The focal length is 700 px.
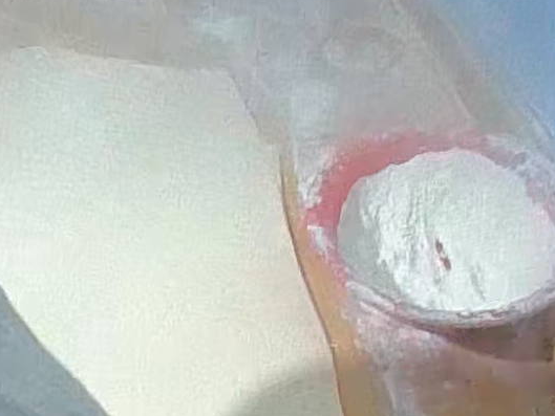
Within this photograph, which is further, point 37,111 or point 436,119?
point 436,119

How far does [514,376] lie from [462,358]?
0.128 ft

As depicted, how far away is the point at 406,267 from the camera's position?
565 mm

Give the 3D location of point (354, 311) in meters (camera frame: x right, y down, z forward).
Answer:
(0.058, 0.079, 0.529)

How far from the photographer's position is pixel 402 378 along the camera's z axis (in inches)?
19.85

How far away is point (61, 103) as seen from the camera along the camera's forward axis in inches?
15.74

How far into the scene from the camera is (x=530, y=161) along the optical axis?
571 millimetres

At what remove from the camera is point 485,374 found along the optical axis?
0.503 m

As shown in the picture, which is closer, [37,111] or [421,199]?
[37,111]

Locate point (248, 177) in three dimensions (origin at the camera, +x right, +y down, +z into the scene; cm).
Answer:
(-1.9, -2.0, 46.9)

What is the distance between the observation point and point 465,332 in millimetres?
521

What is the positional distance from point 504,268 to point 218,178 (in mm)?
245

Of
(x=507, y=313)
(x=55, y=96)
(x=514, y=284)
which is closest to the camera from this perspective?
(x=55, y=96)

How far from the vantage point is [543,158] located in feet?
1.852

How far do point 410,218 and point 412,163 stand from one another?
4.8cm

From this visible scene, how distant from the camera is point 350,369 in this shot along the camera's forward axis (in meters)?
0.508

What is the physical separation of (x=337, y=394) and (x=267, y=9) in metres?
0.274

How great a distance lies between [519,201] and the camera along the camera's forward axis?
0.565 metres

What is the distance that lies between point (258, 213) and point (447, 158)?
7.97 inches

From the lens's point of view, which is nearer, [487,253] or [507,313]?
[507,313]

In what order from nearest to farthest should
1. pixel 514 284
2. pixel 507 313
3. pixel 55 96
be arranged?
pixel 55 96, pixel 507 313, pixel 514 284

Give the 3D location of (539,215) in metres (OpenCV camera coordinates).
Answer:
(0.209, 0.006, 0.548)

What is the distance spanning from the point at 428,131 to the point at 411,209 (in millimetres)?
68
